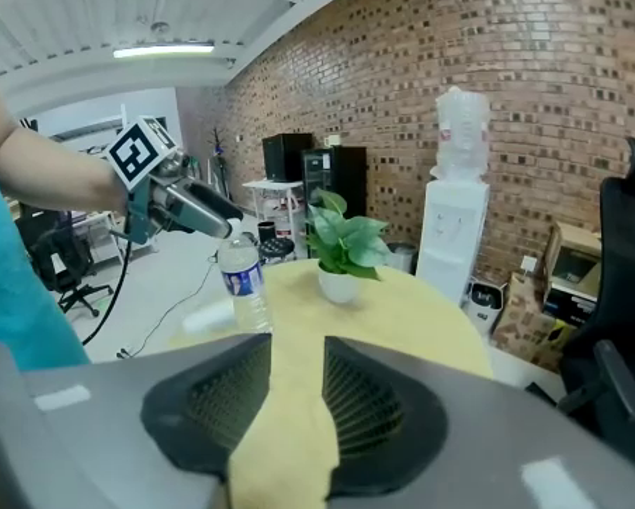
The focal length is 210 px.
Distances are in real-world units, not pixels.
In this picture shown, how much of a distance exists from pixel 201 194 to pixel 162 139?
3.67 inches

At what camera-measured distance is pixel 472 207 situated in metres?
0.93

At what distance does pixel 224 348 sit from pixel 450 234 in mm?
1219

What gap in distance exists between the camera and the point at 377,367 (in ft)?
0.25

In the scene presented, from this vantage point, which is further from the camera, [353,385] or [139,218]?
[139,218]

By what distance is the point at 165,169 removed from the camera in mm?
222

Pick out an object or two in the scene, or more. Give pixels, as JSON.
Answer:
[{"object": "bottle", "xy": [242, 284]}]

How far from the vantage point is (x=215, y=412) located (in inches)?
2.75

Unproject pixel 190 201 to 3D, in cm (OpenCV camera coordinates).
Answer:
(-16.1, -6.4, 23.6)

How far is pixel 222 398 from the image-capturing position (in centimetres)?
7.4

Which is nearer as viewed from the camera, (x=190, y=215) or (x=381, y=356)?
(x=381, y=356)

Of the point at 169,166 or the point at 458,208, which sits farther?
the point at 458,208

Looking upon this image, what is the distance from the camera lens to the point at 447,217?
1026 mm

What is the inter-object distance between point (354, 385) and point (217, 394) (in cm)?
5.5

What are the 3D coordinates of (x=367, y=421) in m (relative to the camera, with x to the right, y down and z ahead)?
(0.020, 0.065, 0.072)

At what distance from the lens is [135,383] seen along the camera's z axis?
0.05m

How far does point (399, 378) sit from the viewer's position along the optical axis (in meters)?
0.07

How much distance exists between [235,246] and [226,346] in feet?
0.66
